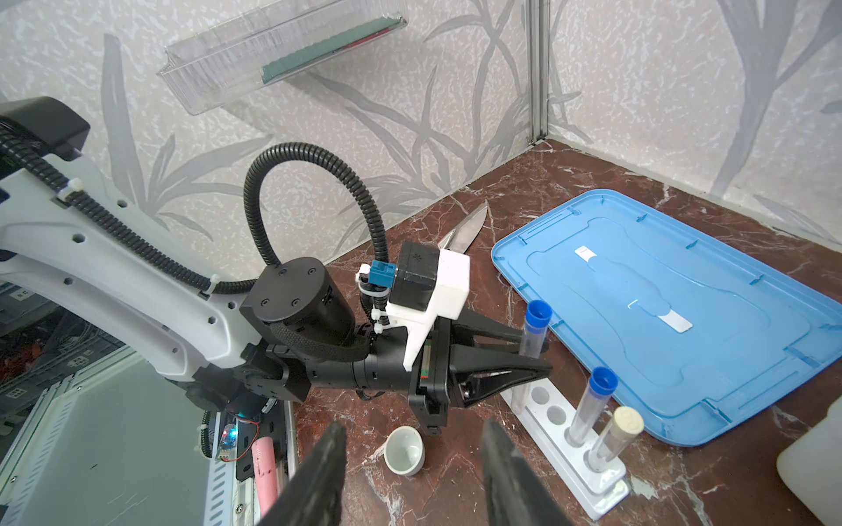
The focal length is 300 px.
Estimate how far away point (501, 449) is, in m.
0.078
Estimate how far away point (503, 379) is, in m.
0.239
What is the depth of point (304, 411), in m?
0.443
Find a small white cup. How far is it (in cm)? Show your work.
Pixel: (404, 446)
Endpoints: (385, 447), (424, 454)
Span in the image = √((424 − 385)² + (454 − 447)²) = 40 px
Physical span ≈ 4.5 cm
Distance = focal length × physical span ÷ span in the image = 300 × 4.5 ÷ 40 = 33.8 cm
